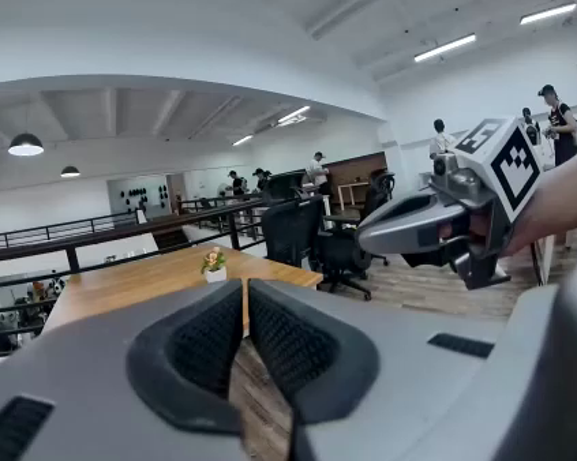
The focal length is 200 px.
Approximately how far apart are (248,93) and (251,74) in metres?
0.211

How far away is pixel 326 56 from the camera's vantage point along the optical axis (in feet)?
9.034

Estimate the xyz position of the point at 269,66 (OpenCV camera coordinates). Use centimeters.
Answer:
(-13.9, -188.8, 190.7)

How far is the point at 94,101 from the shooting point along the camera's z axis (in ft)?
7.822

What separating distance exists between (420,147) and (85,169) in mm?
8481

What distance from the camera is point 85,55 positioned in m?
0.654

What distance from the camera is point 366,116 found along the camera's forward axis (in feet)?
12.325

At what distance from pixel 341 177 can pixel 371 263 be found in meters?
3.672

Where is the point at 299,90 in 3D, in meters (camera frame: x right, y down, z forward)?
(0.212, -1.746, 2.255)

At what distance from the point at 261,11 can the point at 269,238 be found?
2.947 metres

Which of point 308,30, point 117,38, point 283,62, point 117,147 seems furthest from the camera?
point 117,147

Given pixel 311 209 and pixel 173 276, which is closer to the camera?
pixel 173 276

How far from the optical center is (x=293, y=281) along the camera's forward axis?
806 mm

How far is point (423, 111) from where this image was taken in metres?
3.984

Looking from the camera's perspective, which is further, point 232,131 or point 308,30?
point 232,131

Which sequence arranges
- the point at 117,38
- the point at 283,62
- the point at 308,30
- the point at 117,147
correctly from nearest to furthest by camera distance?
the point at 117,38, the point at 283,62, the point at 308,30, the point at 117,147

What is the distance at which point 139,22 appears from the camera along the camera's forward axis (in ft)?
2.827

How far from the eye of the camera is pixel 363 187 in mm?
5442

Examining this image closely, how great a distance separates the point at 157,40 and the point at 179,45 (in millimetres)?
207

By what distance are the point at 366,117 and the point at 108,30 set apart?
176.51 inches

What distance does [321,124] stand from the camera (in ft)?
17.751

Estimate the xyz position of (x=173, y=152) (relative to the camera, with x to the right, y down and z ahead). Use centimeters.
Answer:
(-326.2, -218.1, 498.1)

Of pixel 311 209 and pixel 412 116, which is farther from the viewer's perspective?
pixel 412 116
